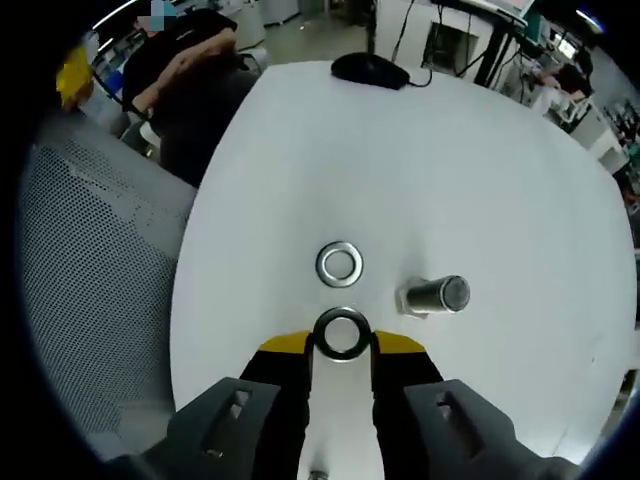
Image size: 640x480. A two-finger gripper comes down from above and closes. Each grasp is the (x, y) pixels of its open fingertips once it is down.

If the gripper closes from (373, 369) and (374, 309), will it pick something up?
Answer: No

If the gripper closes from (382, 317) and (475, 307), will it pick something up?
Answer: Yes

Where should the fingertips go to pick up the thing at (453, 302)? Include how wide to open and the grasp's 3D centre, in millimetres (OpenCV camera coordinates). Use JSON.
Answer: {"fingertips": [[394, 275], [466, 312]], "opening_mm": 56, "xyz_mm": [59, 34, 115]}

